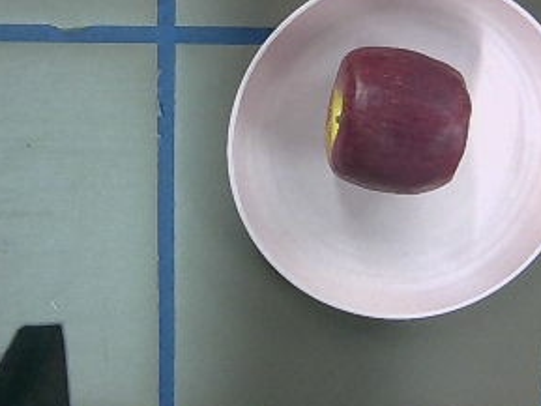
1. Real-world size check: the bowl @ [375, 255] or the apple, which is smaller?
the apple
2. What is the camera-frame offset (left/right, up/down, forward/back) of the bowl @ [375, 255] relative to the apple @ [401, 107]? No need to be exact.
0.00m to the left, 0.09m down, 0.09m forward
